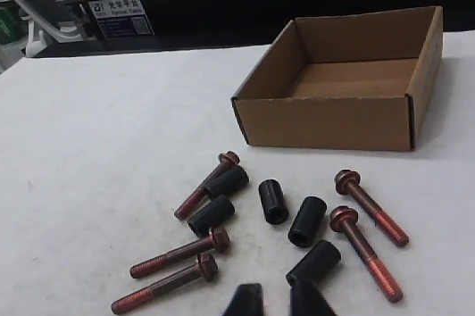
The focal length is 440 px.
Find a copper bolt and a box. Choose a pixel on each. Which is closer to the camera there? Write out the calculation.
Copper bolt: at (343, 216), depth ~ 28.4 cm
Box: at (341, 82), depth ~ 43.1 cm
Depths: 28.4 < 43.1
Answer: copper bolt
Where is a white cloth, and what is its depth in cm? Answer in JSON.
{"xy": [99, 142], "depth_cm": 45.7}
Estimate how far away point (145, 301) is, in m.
0.284
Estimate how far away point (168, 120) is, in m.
0.460
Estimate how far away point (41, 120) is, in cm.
53.0
